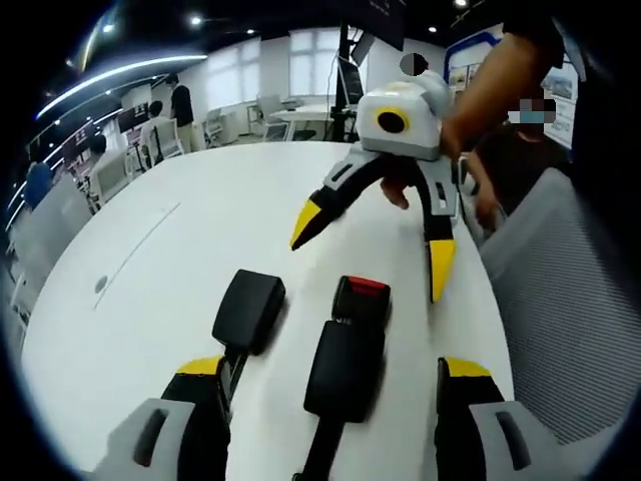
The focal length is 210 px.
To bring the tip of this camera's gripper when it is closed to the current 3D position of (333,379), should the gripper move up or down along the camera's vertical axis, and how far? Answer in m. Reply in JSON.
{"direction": "down", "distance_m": 0.027}

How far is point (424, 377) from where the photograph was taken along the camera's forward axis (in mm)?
147

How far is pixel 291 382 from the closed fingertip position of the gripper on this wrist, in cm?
6.5

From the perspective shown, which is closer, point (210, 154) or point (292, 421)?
point (292, 421)

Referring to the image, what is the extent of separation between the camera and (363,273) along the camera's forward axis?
232 millimetres

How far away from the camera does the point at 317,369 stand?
13.3 cm

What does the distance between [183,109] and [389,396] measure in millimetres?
3371

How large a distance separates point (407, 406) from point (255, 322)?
0.471 feet

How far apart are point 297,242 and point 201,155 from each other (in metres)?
0.71

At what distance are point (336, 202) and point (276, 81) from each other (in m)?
4.07

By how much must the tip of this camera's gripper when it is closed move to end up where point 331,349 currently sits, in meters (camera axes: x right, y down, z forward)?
(-0.002, 0.009, 0.026)

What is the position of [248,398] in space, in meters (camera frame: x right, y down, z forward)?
(-0.066, 0.116, 0.135)

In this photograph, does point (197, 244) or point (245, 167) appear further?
point (245, 167)

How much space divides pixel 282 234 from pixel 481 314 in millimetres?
267

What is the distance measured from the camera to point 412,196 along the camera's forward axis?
1.188 ft

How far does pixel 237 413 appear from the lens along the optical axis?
0.406 feet

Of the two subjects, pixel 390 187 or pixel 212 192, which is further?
pixel 212 192

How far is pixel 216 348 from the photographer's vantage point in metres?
0.16

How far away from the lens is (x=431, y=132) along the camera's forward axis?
0.454 feet

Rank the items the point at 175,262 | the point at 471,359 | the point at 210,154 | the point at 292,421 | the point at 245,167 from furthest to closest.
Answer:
the point at 210,154, the point at 245,167, the point at 175,262, the point at 471,359, the point at 292,421

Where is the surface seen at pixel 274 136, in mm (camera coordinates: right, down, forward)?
(-555, -1209, 1867)

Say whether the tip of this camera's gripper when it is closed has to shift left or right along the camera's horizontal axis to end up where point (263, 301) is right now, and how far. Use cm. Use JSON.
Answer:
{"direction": "left", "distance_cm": 6.0}

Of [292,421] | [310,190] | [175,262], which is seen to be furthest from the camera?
[310,190]

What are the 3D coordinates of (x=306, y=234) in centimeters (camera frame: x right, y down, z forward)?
(-2.2, -2.0, 21.1)

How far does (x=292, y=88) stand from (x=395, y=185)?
3.95 metres

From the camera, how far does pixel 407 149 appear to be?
16.7 cm

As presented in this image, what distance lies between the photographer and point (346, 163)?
8.07 inches
